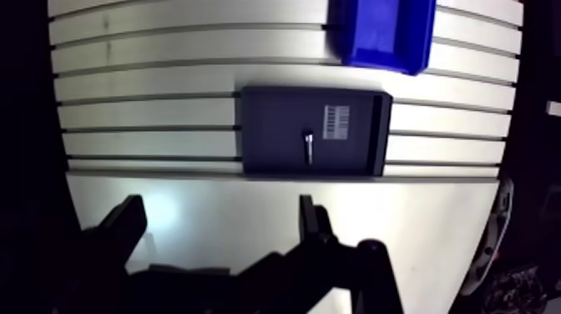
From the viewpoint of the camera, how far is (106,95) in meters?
0.450

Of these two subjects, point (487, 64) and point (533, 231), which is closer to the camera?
point (487, 64)

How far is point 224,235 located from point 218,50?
0.981 feet

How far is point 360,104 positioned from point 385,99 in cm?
4.0

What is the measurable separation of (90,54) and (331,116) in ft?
1.287

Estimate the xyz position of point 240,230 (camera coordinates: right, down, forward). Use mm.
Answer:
(-62, 107, 525)

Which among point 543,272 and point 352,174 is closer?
point 352,174

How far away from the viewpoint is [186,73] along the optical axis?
0.439m

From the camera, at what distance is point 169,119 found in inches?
18.33

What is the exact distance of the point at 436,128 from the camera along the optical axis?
0.461m

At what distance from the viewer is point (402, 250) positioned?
1.770 feet

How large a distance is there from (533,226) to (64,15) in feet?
7.971

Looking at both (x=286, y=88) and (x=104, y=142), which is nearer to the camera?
(x=286, y=88)

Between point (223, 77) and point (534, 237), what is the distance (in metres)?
2.246

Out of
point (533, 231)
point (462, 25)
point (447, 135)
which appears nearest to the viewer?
point (462, 25)

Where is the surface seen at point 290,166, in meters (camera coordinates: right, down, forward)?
(0.019, 0.001, 0.486)

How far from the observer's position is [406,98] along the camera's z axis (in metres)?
0.450

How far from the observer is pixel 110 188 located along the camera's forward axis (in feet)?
1.631

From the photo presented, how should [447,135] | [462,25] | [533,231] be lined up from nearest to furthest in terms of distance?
[462,25] < [447,135] < [533,231]

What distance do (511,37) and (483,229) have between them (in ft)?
1.179

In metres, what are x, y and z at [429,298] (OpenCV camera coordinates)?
(0.327, 0.286, 0.589)

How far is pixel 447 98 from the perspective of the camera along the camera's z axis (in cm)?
44.1

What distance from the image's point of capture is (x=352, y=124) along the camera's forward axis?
458 millimetres
